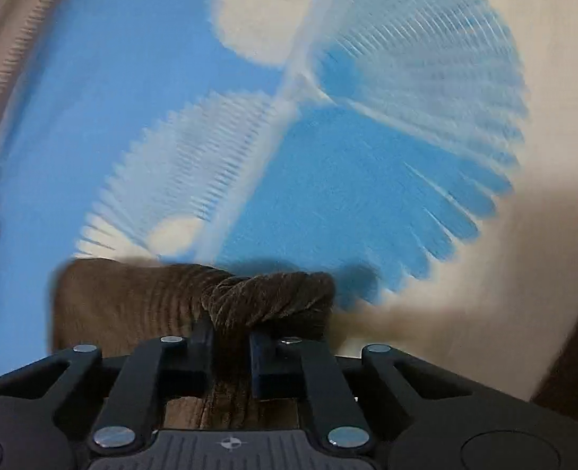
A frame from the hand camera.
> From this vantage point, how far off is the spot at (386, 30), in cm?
about 25.1 centimetres
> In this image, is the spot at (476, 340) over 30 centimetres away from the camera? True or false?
false
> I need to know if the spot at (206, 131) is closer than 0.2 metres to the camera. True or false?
false
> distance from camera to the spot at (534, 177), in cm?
about 18.1 centimetres
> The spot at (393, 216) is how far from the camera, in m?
about 0.221 metres
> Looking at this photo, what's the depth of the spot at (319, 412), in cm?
about 6.7 centimetres
